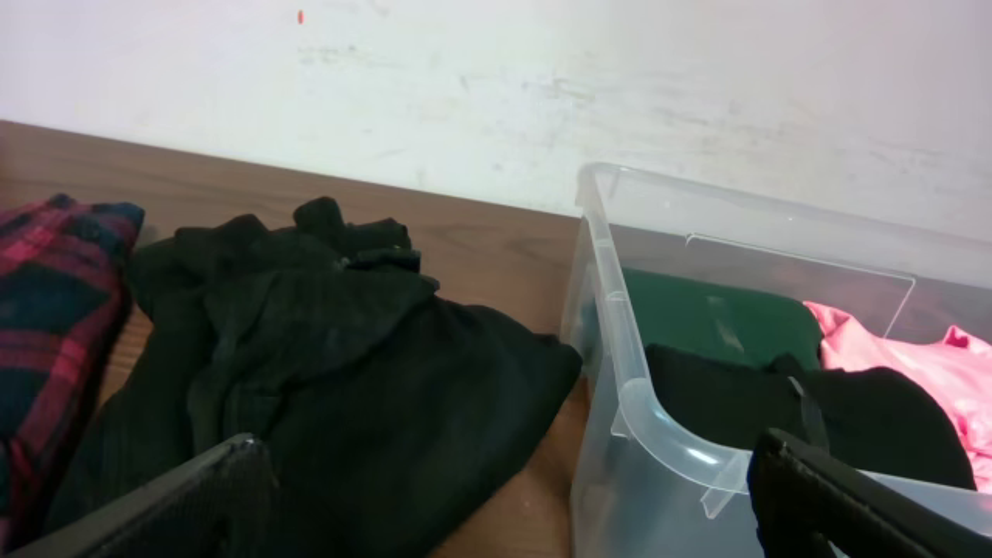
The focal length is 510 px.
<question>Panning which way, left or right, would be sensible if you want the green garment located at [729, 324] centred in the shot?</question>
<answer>right</answer>
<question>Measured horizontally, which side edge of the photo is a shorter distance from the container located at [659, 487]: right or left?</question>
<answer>right</answer>
